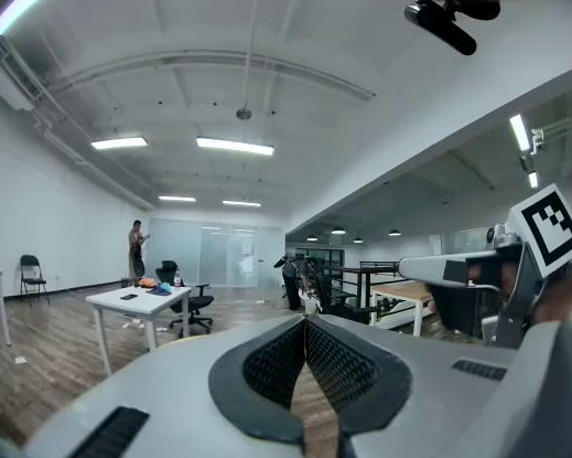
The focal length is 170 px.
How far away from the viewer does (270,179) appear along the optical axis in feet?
17.862

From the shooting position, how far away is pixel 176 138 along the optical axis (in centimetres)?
332.1

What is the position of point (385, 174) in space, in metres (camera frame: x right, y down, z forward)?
(1.213, -0.682, 1.793)

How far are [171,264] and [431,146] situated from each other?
3.769m

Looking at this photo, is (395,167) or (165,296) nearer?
(165,296)

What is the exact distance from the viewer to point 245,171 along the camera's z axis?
16.352 feet

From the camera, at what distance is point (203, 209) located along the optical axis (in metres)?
6.062

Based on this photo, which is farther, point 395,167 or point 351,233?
point 351,233

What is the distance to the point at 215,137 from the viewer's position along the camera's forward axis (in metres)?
3.390

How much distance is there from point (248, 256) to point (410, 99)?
6186 mm

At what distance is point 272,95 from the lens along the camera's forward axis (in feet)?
7.605

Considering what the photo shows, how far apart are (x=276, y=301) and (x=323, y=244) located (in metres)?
3.662

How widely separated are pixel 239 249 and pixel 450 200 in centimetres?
809.7

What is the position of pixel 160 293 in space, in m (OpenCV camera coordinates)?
(-1.181, 0.581, 1.317)

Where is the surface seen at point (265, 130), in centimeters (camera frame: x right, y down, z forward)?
(-46.6, -204.3, 320.0)

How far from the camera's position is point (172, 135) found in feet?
10.459

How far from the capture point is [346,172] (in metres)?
2.622

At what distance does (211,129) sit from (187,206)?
12.136 feet

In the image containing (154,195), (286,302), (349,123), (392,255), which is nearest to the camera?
(349,123)

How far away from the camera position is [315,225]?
6.957m

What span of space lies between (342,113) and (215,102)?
2.234 meters

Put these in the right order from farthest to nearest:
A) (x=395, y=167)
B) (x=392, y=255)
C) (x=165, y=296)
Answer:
(x=392, y=255)
(x=395, y=167)
(x=165, y=296)

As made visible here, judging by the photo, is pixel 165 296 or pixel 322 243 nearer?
pixel 165 296
